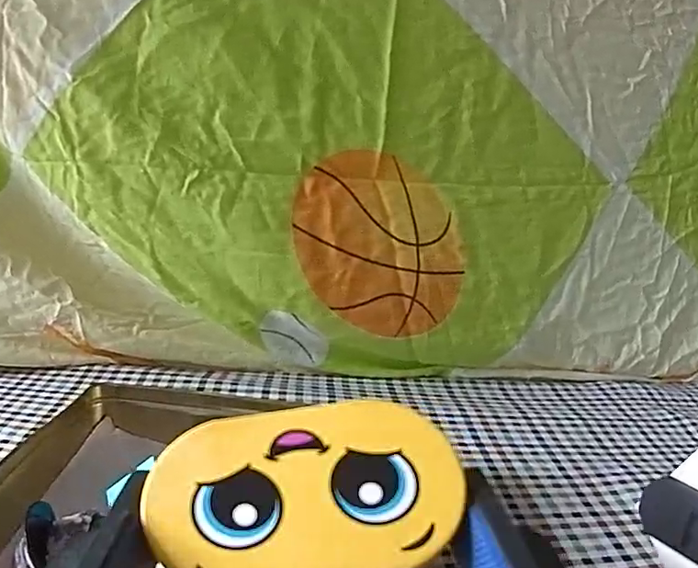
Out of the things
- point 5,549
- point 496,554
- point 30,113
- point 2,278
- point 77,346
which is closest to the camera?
point 496,554

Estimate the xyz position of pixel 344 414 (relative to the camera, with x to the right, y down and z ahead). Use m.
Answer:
(-0.001, 0.026, 0.112)

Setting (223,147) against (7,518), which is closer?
(7,518)

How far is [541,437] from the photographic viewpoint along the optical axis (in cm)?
42.7

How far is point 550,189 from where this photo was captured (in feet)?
1.63

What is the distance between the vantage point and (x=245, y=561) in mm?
88

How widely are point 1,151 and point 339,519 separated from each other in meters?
0.47

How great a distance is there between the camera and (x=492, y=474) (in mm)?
366

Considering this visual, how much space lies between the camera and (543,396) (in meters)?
0.52

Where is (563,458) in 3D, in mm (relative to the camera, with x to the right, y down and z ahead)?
(167, 130, 395)

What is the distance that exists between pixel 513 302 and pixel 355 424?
430mm

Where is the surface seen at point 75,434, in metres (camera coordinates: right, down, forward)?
(-0.164, 0.089, 0.301)

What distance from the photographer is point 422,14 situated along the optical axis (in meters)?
0.45

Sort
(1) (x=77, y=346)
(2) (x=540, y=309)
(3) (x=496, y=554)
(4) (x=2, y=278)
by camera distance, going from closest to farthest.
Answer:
1. (3) (x=496, y=554)
2. (4) (x=2, y=278)
3. (1) (x=77, y=346)
4. (2) (x=540, y=309)

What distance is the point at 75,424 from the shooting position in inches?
11.88

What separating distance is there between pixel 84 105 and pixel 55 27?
0.252 feet

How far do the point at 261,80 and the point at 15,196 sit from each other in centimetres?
23.8

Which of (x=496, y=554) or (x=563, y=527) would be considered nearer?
(x=496, y=554)

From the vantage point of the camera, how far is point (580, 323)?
1.748ft

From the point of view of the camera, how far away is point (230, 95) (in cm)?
43.0

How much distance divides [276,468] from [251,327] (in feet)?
1.31

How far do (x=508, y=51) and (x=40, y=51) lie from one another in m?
0.40
